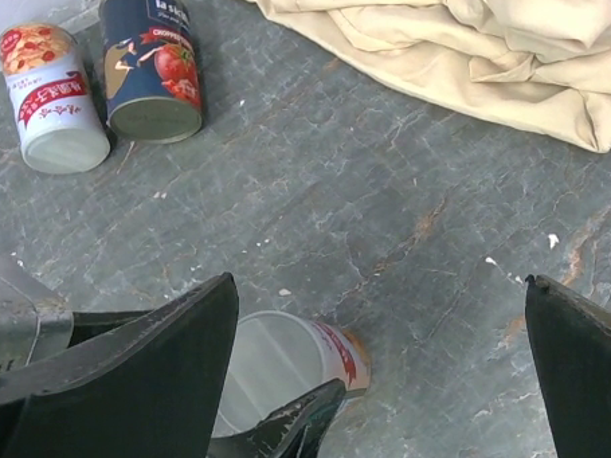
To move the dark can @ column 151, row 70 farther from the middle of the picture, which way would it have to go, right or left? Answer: Left.
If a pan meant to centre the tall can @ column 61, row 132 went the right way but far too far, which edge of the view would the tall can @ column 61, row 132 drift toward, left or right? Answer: Right.
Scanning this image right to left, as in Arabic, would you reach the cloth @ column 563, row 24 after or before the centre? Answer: Before.
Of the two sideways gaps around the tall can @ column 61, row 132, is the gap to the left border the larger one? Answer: No.
